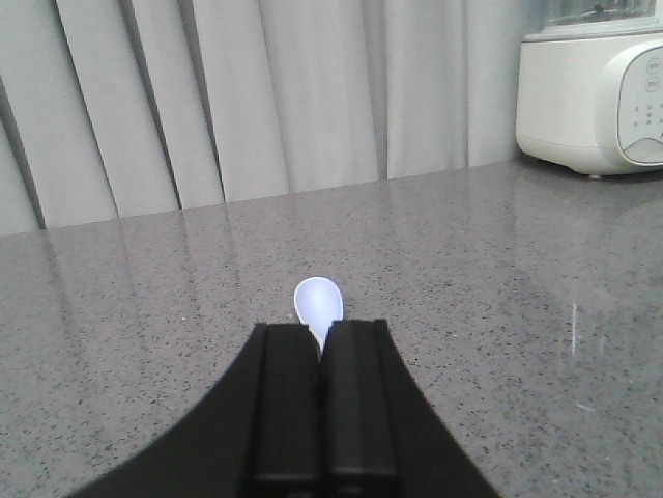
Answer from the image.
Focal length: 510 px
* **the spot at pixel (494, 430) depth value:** 11 inches
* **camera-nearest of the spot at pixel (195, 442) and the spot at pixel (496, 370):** the spot at pixel (195, 442)
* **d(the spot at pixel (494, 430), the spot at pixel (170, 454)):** 10 inches
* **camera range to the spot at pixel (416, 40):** 27 inches
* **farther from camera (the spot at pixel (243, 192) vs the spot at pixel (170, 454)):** the spot at pixel (243, 192)
